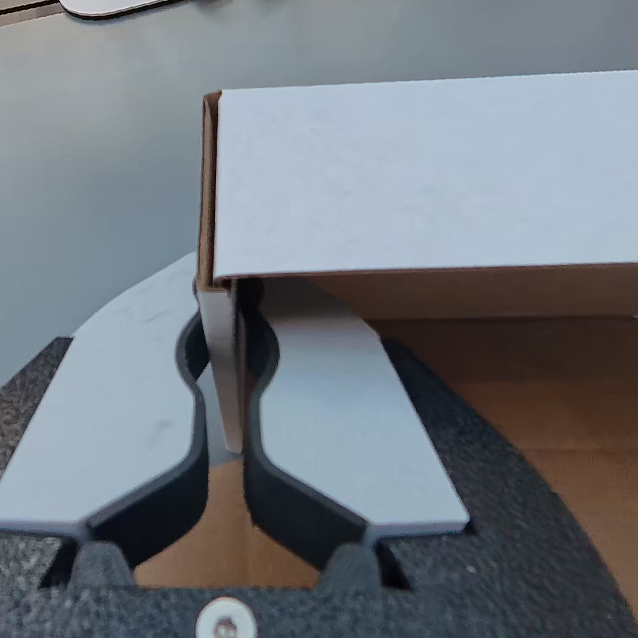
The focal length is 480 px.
> Determine the distance from the spot at x=439, y=108 to the spot at x=463, y=534. Answer in inches. Reply in plain English.
Best guess: 3.1 in.
> If you stretched a string from the spot at x=214, y=627 straight to the spot at x=106, y=93, how long would it be in inches? Reply in plain English.
Around 10.9 in, point to point.
> For my depth test, please say which of the spot at x=439, y=108 and the spot at x=214, y=627 is the farther object. Reply in plain English.
It would be the spot at x=439, y=108.
